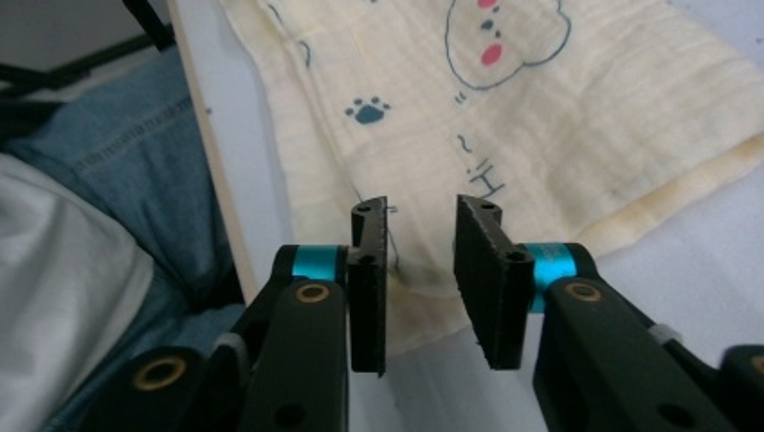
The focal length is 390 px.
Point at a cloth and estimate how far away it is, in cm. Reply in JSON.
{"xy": [557, 135], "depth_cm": 13.6}
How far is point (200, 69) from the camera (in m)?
0.19
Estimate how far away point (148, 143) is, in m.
0.30
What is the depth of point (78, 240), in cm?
24.3
